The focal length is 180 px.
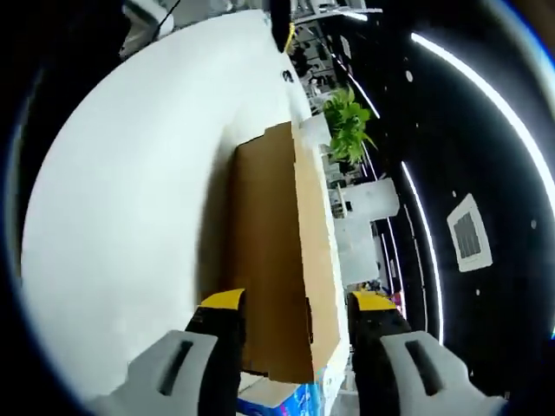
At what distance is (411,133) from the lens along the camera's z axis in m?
2.904

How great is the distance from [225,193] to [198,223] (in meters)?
0.063

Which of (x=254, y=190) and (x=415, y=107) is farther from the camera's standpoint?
(x=415, y=107)

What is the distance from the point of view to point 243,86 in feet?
1.058

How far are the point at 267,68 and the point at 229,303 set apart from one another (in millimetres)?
753

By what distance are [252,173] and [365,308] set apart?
0.583ft

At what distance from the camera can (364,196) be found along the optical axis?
5.246 meters

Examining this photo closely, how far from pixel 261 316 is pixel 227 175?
0.596 ft

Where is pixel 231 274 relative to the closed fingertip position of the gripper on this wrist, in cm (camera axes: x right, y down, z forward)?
(-6.9, 0.5, 3.5)

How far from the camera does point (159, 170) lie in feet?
0.433

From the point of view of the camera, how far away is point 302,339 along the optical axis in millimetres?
110

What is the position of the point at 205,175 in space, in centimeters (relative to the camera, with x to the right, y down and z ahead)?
(-9.8, -4.2, 19.4)

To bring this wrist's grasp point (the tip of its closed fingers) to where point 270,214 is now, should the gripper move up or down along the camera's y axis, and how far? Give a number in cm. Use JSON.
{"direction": "up", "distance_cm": 5.3}

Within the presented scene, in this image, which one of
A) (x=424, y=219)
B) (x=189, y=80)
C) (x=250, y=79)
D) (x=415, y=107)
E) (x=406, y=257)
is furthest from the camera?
(x=406, y=257)

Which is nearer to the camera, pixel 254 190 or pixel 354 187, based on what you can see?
pixel 254 190

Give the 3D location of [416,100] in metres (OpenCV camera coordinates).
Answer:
(2.244, -1.973, 2.211)

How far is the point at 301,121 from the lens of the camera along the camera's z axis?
0.852m

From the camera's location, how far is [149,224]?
0.116m

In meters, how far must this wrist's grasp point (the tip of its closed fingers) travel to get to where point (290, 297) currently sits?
0.017

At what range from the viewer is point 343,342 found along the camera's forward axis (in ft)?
2.405

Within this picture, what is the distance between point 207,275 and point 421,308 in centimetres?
576.0

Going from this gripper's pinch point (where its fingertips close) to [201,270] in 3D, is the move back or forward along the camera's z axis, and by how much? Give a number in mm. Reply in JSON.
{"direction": "forward", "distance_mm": 32}

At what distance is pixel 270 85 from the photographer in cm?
52.6

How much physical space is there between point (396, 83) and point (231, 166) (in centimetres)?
414.6

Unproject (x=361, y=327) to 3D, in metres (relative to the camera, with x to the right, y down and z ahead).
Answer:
(0.031, 0.051, 0.065)

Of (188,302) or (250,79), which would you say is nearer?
(188,302)

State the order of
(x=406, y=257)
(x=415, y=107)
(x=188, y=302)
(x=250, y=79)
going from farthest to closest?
(x=406, y=257) → (x=415, y=107) → (x=250, y=79) → (x=188, y=302)
